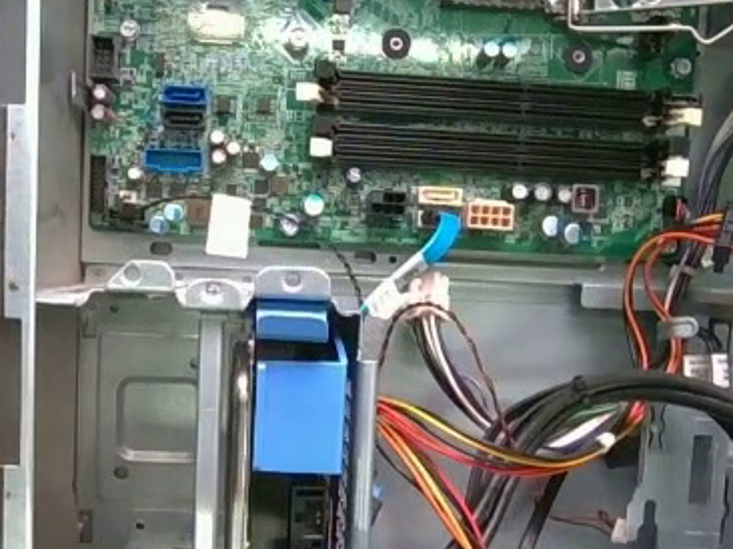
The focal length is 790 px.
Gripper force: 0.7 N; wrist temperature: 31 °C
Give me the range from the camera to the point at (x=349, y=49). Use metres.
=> 0.326
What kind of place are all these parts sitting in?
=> They are inside an open metal computer case.
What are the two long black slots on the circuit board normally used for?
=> Holding memory modules
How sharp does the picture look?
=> It is a little soft and grainy, but the main parts are still easy to make out.
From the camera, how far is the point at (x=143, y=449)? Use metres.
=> 0.329
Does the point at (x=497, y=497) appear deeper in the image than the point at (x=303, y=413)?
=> yes
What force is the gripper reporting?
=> 0.7 N
